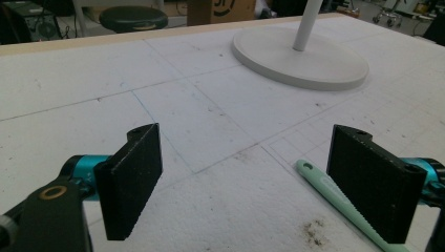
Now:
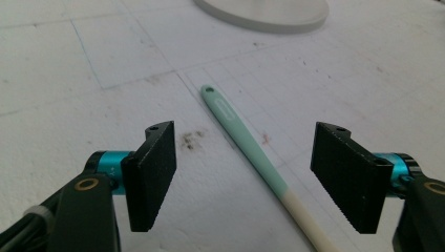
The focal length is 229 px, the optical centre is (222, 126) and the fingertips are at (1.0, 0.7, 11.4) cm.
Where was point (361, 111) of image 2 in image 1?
out of view
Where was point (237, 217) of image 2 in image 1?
out of view
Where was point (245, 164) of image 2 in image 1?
out of view
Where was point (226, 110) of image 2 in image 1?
[337, 191]
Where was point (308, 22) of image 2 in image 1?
[356, 78]
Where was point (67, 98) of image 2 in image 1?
[162, 188]
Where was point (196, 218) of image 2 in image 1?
out of view
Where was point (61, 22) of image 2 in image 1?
[122, 94]
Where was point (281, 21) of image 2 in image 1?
[333, 79]
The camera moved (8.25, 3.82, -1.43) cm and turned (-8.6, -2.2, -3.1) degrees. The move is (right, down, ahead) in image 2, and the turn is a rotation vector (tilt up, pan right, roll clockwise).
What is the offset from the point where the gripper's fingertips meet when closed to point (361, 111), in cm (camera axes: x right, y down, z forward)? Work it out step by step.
Match in image 1: out of view, so can't triangulate
Depth by eye: about 21.0 cm
Right of the camera: about 12.9 cm
Down from the camera: about -1.3 cm
Offset = (right, down, depth) - fingertips = (12.9, -1.3, 21.0) - (1.0, 0.7, 11.4) = (11.9, -2.0, 9.6) cm
Between the fingers? no
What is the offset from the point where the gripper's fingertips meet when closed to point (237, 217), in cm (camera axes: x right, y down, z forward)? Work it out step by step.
Match in image 1: out of view, so can't triangulate
Depth by eye: about 13.2 cm
Right of the camera = (x - centre x) * depth / focal length = (237 - 222) * 13.2 / 229 = 0.9 cm
Down from the camera = (y - centre y) * depth / focal length = (217 - 126) * 13.2 / 229 = 5.2 cm
Offset = (right, down, depth) - fingertips = (0.9, 5.2, 13.2) - (1.0, 0.7, 11.4) = (-0.1, 4.5, 1.8) cm
Between the fingers? no
